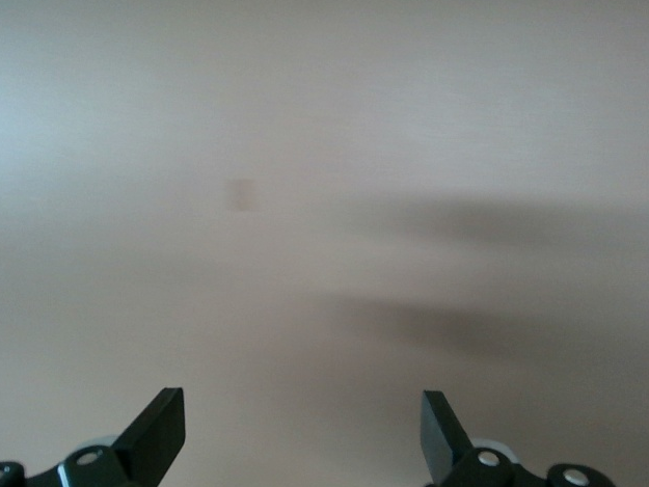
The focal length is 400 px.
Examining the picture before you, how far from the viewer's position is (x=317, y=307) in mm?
367

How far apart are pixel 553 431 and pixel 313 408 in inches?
8.16

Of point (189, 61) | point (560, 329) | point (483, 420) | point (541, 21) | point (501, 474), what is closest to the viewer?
point (501, 474)

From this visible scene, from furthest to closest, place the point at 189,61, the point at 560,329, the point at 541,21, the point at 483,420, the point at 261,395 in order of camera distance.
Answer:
1. the point at 261,395
2. the point at 189,61
3. the point at 483,420
4. the point at 560,329
5. the point at 541,21

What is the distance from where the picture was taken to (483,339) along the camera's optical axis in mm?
317

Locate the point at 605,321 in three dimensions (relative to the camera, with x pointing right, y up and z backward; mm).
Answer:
(202, -56, -283)

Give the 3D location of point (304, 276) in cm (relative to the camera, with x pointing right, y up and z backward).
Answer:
(-1.8, -3.0, -36.5)

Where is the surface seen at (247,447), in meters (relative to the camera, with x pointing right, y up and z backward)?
(-0.082, -0.218, -0.429)

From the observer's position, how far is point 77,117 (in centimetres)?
42.9

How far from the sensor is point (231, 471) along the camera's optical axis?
0.444m

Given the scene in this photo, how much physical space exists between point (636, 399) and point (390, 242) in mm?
210

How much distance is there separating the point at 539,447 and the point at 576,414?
4.1 centimetres

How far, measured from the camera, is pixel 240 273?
1.281ft

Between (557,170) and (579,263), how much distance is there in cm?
6.8

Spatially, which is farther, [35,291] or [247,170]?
[35,291]

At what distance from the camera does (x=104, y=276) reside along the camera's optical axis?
18.09 inches

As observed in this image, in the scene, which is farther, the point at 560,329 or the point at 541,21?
the point at 560,329

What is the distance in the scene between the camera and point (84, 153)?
0.435m

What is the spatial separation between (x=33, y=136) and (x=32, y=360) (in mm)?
296

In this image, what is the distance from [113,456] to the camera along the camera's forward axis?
4.23 inches

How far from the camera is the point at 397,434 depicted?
1.183ft

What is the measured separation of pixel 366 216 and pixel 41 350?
47.9 cm

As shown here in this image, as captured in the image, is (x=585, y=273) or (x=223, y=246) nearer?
(x=585, y=273)
